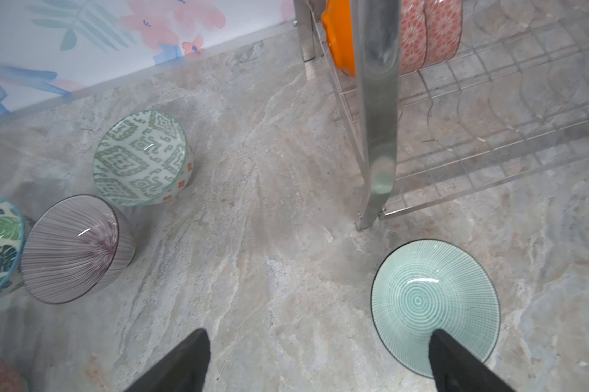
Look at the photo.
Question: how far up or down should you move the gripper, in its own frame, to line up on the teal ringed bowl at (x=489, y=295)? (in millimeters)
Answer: down: 76 millimeters

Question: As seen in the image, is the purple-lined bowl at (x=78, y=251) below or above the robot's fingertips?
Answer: above

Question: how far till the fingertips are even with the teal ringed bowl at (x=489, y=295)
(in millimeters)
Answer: 94 millimeters

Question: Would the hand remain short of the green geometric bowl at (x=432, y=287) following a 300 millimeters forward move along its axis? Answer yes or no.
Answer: no

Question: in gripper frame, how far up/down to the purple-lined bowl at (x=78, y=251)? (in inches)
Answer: down: 3.4 inches

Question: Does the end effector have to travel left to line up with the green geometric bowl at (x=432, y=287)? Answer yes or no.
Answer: no

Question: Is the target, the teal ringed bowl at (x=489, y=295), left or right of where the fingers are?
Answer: right

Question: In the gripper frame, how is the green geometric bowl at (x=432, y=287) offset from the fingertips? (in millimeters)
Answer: right: 128 millimeters; down: 103 millimeters; forward: 132 millimeters

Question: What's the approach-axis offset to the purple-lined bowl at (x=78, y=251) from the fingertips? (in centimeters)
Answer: 18.0 centimeters

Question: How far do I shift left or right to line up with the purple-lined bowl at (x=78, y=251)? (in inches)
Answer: left: 12.1 inches

